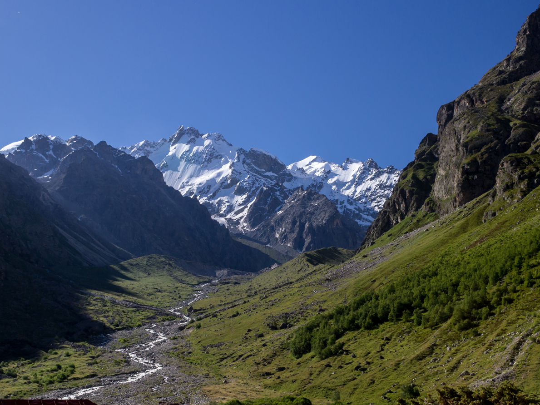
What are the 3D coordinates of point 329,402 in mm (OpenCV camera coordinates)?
(7838, 26652, 62105)

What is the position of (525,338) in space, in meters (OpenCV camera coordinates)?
(25.87, 13.88, 47.49)

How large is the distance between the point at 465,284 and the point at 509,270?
6882mm

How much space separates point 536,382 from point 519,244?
114 ft

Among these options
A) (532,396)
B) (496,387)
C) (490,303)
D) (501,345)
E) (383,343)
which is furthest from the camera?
(383,343)

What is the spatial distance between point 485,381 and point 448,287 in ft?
103

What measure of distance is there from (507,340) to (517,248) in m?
22.9

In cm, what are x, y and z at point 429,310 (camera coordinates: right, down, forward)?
(2474, 1676, 7266)

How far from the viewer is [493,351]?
48.9 metres

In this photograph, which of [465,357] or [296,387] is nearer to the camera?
[465,357]

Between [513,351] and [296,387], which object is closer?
[513,351]

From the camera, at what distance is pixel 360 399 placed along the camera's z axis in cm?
5797

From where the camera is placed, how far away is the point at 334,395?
210ft

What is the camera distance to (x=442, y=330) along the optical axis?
6359cm

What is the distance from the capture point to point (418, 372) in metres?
56.7

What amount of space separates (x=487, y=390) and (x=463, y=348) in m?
34.3

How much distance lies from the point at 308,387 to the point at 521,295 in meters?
34.8

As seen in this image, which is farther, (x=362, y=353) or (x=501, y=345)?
(x=362, y=353)

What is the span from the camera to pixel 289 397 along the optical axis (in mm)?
64377

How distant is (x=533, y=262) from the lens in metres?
62.3

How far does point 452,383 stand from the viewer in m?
47.6

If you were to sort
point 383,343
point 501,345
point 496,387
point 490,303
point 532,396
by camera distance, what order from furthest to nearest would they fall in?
1. point 383,343
2. point 490,303
3. point 501,345
4. point 496,387
5. point 532,396

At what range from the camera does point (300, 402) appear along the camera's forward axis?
5835 centimetres
